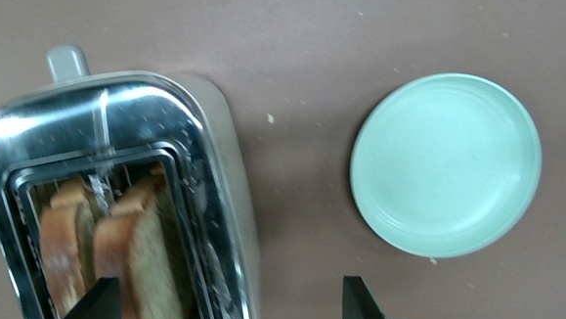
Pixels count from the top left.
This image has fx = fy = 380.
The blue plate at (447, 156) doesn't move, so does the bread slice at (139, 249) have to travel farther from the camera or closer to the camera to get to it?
Farther
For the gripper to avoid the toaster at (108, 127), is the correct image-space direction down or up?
Down
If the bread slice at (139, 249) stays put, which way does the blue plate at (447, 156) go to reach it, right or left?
Left
